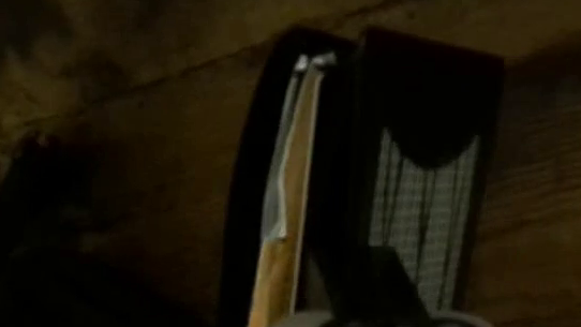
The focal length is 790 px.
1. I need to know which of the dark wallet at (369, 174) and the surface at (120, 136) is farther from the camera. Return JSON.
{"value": "surface at (120, 136)"}
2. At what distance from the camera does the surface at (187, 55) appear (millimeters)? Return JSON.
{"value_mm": 264}
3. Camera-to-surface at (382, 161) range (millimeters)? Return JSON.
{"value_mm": 159}
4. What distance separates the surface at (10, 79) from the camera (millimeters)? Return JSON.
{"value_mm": 278}
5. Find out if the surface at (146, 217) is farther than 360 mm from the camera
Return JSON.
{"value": false}
